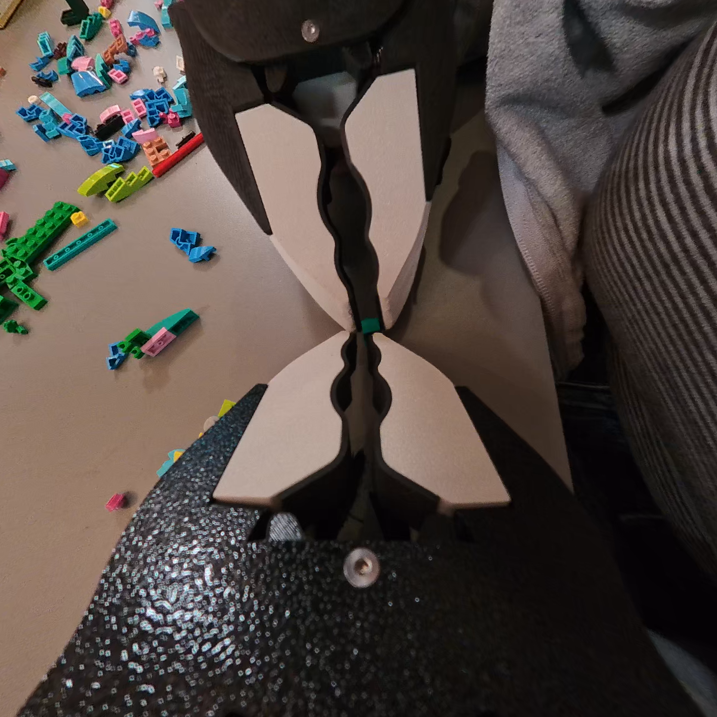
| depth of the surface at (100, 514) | 14 cm |
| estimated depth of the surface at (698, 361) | 9 cm |
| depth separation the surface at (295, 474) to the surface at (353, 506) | 6 cm |
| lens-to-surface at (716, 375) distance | 9 cm |
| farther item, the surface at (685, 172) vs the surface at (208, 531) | the surface at (685, 172) |
